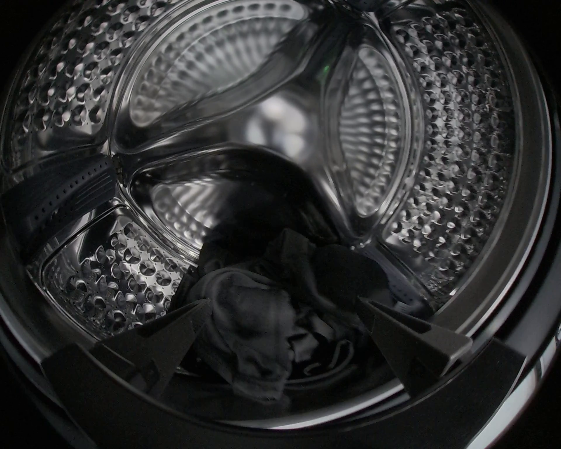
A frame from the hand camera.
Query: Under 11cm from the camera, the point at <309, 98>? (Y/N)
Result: N
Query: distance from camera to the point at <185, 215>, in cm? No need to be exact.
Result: About 21cm from the camera.
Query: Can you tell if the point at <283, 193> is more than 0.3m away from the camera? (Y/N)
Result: N
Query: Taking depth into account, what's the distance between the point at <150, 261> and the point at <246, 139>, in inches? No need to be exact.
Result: Straight line: 8in.
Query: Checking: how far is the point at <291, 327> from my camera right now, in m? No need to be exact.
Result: 0.09m from the camera.
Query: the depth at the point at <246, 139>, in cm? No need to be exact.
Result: The point at <246, 139> sits about 16cm away.
